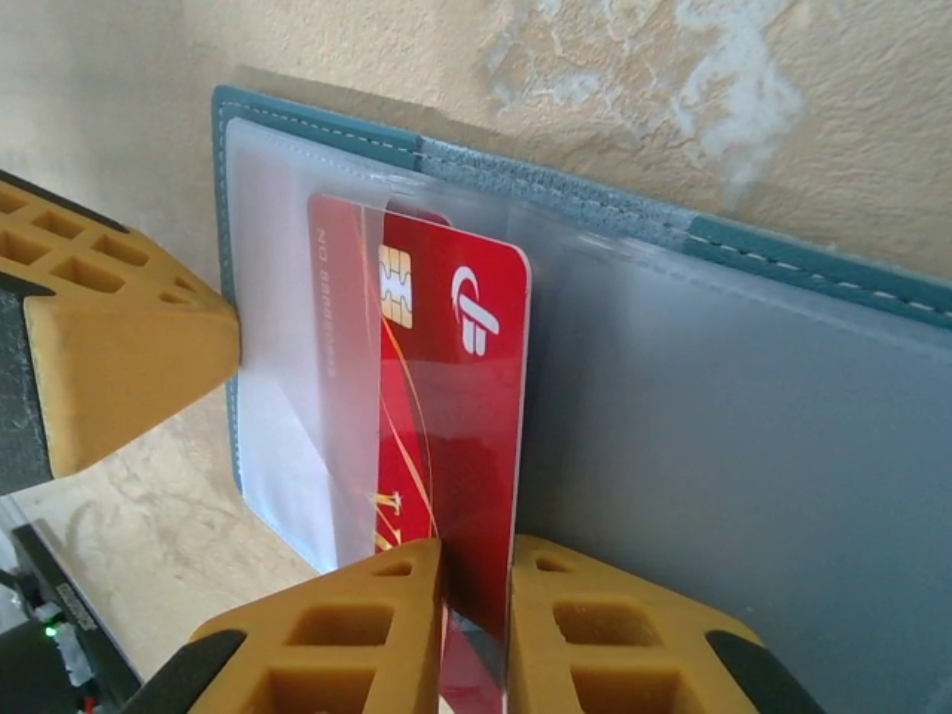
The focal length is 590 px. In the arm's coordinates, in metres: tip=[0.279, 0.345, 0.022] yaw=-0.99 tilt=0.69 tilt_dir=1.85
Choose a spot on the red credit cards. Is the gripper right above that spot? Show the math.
Red credit cards: at (454, 387)
Going straight down, the gripper lands at: (476, 564)
Offset right in the picture ≈ 0.000 m
Offset up in the picture ≈ 0.031 m
Picture right, in the arm's axes = (cos(yaw), sin(yaw)) = (cos(-0.99), sin(-0.99)) = (0.549, -0.836)
Picture up, in the arm's axes = (-sin(yaw), cos(yaw)) = (0.836, 0.549)
Move = offset right × picture right + offset up × picture up = 0.000 × (0.549, -0.836) + 0.031 × (0.836, 0.549) = (0.026, 0.017) m
New position = tip + move = (0.279, 0.345) + (0.026, 0.017) = (0.305, 0.362) m
Distance to move = √(0.026² + 0.017²) = 0.031 m
Lined up (within 0.02 m)? 0.031 ≥ 0.02, so no
